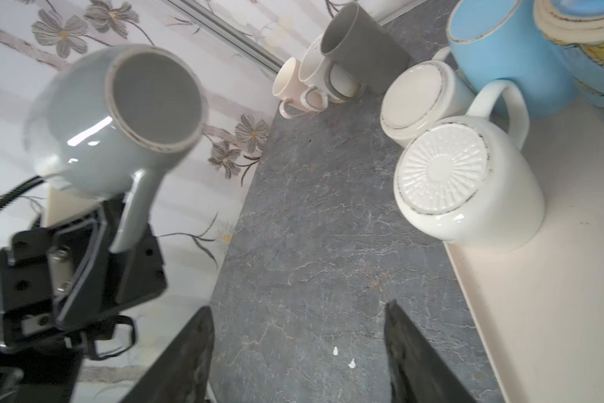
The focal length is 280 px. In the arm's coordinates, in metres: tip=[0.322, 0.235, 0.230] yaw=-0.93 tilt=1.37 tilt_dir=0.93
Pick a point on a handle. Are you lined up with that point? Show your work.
Handle: at (487, 97)
Where the gripper would land if lowered vertically: (560, 389)
Offset right in the image ≈ 0.069 m, after correcting for the viewing angle (in raw pixels, the point is left of the landing spot)
Offset up in the image ≈ 0.158 m
Image right, in the arm's axes = (cos(yaw), sin(yaw)) = (cos(-0.93), sin(-0.93)) = (0.598, -0.802)
Image up, in the arm's axes = (-sin(yaw), cos(yaw)) = (0.802, 0.598)
Move = offset right × image right + offset up × image up = 0.069 × (0.598, -0.802) + 0.158 × (0.802, 0.598) = (0.168, 0.039) m
New position = tip + move = (0.322, 0.235) + (0.168, 0.039) = (0.490, 0.274) m
Length of the move = √(0.168² + 0.039²) = 0.172 m
Lined up (within 0.02 m)? 0.172 ≥ 0.02, so no
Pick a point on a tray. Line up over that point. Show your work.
Tray: at (579, 303)
Where the gripper would land if lowered vertically: (560, 389)
Offset right in the image ≈ 0.035 m
Offset up in the image ≈ 0.041 m
Image right, in the arm's axes = (cos(yaw), sin(yaw)) = (cos(-0.93), sin(-0.93)) = (0.598, -0.802)
Image up, in the arm's axes = (-sin(yaw), cos(yaw)) = (0.802, 0.598)
Move = offset right × image right + offset up × image up = 0.035 × (0.598, -0.802) + 0.041 × (0.802, 0.598) = (0.054, -0.004) m
New position = tip + move = (0.322, 0.235) + (0.054, -0.004) = (0.376, 0.231) m
Length of the move = √(0.054² + (-0.004)²) = 0.054 m
Lined up before moving (within 0.02 m)? 0.054 ≥ 0.02, so no
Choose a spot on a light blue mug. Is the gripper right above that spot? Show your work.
Light blue mug: at (498, 45)
Where the gripper would land if lowered vertically: (560, 389)
Offset right in the image ≈ 0.095 m, after correcting for the viewing angle (in raw pixels, the point is left of the landing spot)
Offset up in the image ≈ 0.180 m
Image right, in the arm's axes = (cos(yaw), sin(yaw)) = (cos(-0.93), sin(-0.93)) = (0.598, -0.802)
Image up, in the arm's axes = (-sin(yaw), cos(yaw)) = (0.802, 0.598)
Move = offset right × image right + offset up × image up = 0.095 × (0.598, -0.802) + 0.180 × (0.802, 0.598) = (0.201, 0.031) m
New position = tip + move = (0.322, 0.235) + (0.201, 0.031) = (0.523, 0.266) m
Length of the move = √(0.201² + 0.031²) = 0.203 m
Lined up (within 0.02 m)? 0.203 ≥ 0.02, so no
